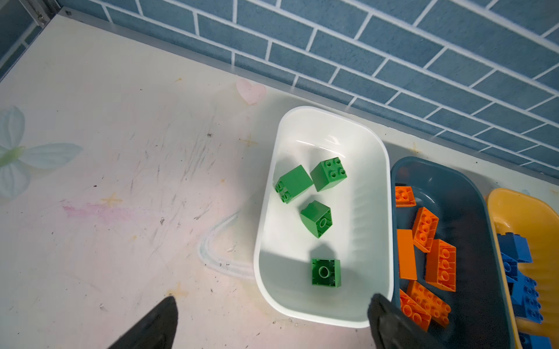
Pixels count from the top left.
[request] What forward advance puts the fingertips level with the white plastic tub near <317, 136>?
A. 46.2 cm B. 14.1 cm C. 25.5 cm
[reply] C. 25.5 cm
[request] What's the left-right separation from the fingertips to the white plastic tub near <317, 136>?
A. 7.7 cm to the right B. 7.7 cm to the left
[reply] A. 7.7 cm to the right
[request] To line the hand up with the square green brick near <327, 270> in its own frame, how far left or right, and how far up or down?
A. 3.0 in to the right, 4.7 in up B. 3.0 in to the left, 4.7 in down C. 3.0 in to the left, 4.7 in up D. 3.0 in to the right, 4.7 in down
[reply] D. 3.0 in to the right, 4.7 in down
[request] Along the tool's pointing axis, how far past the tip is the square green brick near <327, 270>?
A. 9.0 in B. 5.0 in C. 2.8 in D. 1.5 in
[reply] B. 5.0 in
